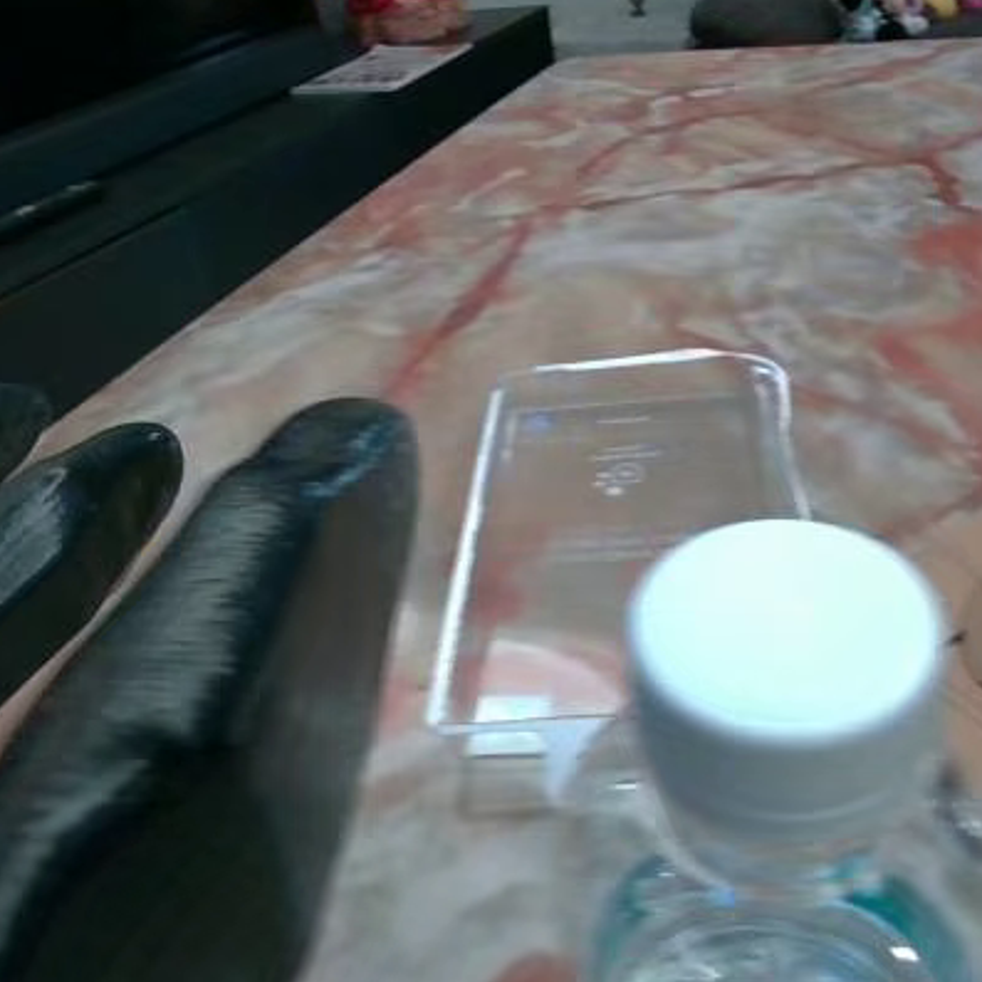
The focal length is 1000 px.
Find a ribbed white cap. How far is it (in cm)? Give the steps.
Location: (787, 636)
Opposite edges: (786, 523), (786, 839)
Span in pixels = 839 - 523 = 316 px
Physical span: about 2.8 cm
Distance = focal length * physical span / span in pixels = 1000 * 2.8 / 316 = 8.9 cm
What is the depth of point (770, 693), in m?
0.077
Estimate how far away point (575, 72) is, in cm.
83.1
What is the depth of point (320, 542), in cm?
7.3
